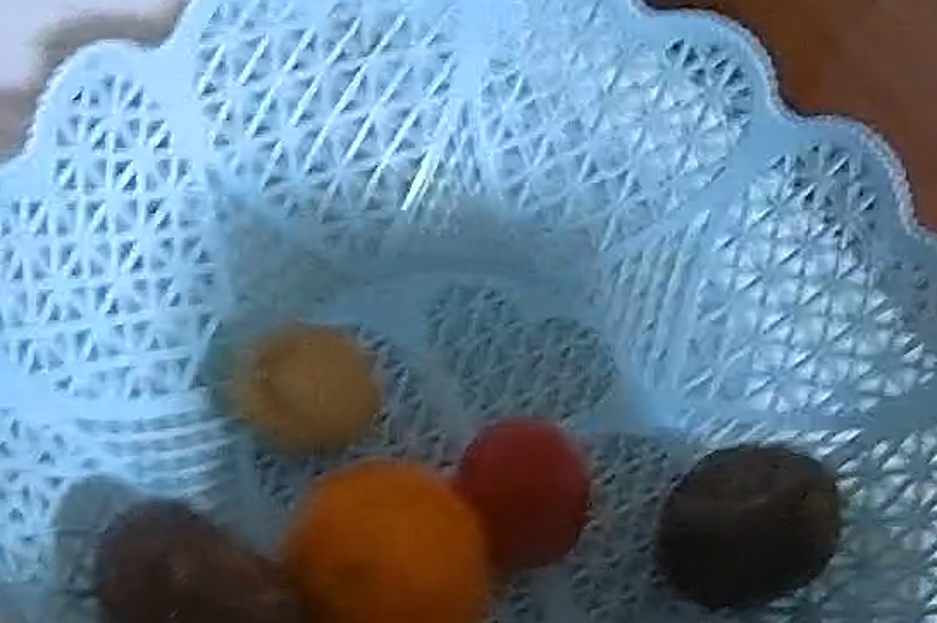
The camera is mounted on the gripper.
> Would the yellow-green fruit seen at (307, 389) turn out narrow enough for fingers spreading to 0.07 m?
(a) Yes
(b) No
(a) Yes
> The yellow-green fruit seen at (307, 389) remains still. In the picture, must the blue basket seen at (565, 203) travel down or up to get to it?
(a) up
(b) down
(b) down
> Compared with the smaller orange seen at (384, 546), which side is the blue basket seen at (565, 203) on in the image, left or right?
(a) right
(b) left
(a) right
> How far should the yellow-green fruit seen at (307, 389) move left/right, up/down and forward/back, in the camera's frame, to reach where the smaller orange seen at (384, 546) is?
(a) right by 0.02 m; up by 0.03 m; back by 0.02 m
(b) right by 0.02 m; down by 0.03 m; back by 0.02 m
(b) right by 0.02 m; down by 0.03 m; back by 0.02 m
